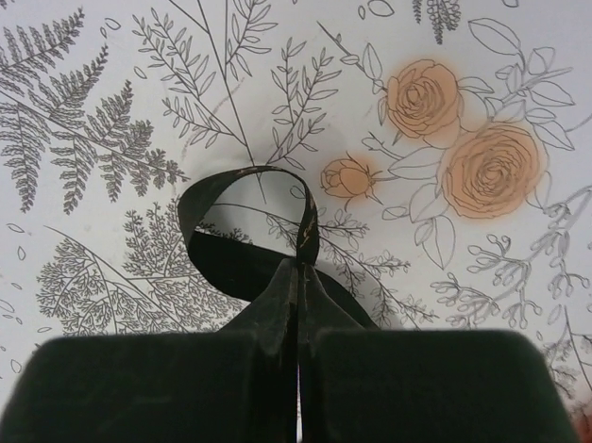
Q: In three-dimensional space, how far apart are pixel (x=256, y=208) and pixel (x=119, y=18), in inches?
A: 3.2 inches
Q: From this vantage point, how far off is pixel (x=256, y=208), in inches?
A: 6.0 inches
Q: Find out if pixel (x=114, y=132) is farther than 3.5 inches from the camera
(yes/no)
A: Yes
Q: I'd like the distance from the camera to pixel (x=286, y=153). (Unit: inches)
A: 5.6 inches
